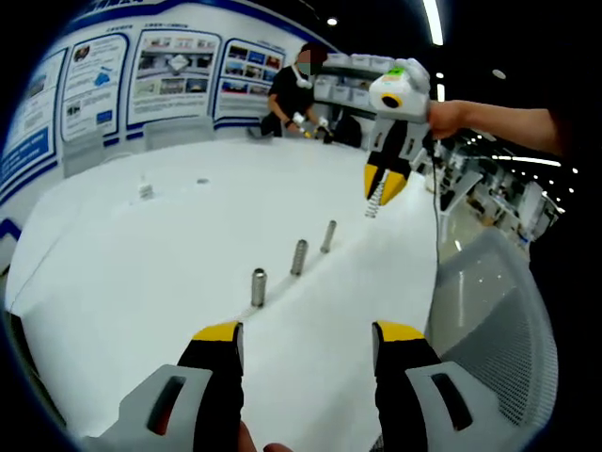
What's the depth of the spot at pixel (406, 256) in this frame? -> 14.9 inches
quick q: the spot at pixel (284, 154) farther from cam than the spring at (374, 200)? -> yes
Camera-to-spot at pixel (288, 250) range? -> 12.9 inches
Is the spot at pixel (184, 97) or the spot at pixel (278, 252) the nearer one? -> the spot at pixel (278, 252)
